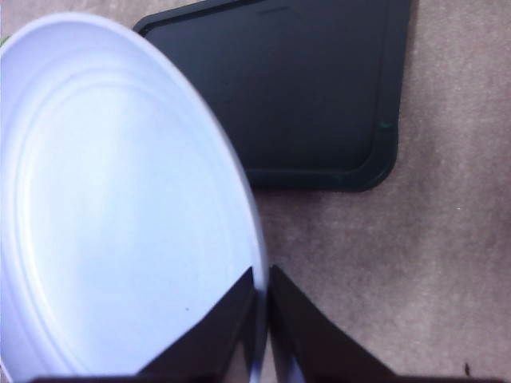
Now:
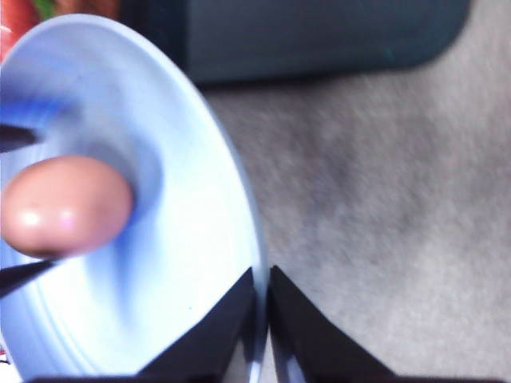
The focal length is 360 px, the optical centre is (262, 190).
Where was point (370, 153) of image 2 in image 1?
[325, 257]
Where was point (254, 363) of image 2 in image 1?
moved
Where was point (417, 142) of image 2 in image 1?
[361, 251]
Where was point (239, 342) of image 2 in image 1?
on the gripper
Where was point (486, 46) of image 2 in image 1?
[410, 184]
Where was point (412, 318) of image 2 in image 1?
out of view
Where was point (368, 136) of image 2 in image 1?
[323, 243]
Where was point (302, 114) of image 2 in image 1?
[270, 218]
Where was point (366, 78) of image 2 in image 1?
[322, 196]
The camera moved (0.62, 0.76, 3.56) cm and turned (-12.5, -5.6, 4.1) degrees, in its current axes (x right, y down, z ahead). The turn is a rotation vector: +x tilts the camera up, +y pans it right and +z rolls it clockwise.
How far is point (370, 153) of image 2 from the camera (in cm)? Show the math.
Same point in image 1: (325, 257)
Lens distortion: small
Corrected for the turn = (325, 257) rotated by (12.5, 5.6, -4.1) degrees = (363, 172)
Disparity in y = 172 - 153 = 19 px
Pixels from centre = 172 - 190 = -18 px
Depth = (focal length * move down - pixels from centre * move ahead) / disparity = (360 * 0.76 - (-18) * 3.56) / 19 = (273.6 - (-64.08)) / 19 = 337.68 / 19 = 17.8 cm
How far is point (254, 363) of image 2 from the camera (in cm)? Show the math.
Same point in image 1: it moved, so can't triangulate
Depth by eye ≈ 10.0 cm
